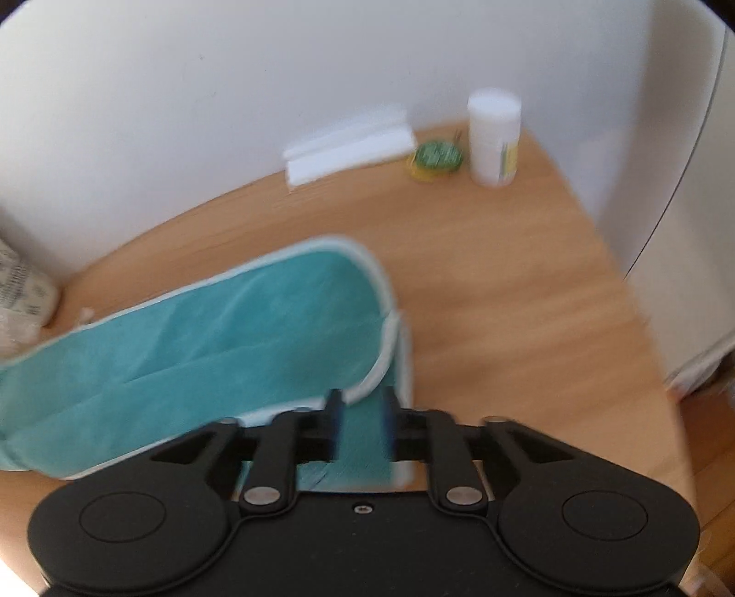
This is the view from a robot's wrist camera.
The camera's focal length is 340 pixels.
Range to the spot at pixel column 243, row 267 in cm? Round it.
27 centimetres.
Can you tell me which is farther away, the spot at pixel column 355, row 124 or the spot at pixel column 274, row 183?
The spot at pixel column 274, row 183.
Determine the additional camera distance of the spot at pixel column 121, row 395 over the spot at pixel column 478, row 391. Report lengths in cm. Round it.
5 centimetres.
Compute the depth of the spot at pixel column 193, row 108 in camera coordinates. Report lengths in cm. Round it.
21 centimetres.
